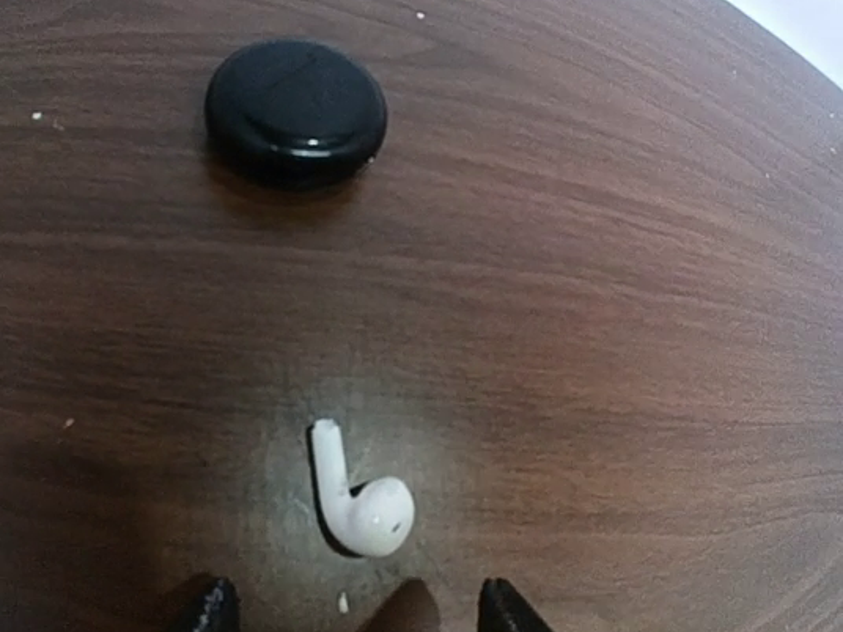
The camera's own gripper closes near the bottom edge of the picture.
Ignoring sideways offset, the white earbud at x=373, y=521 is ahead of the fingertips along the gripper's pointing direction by 0.5 inches.
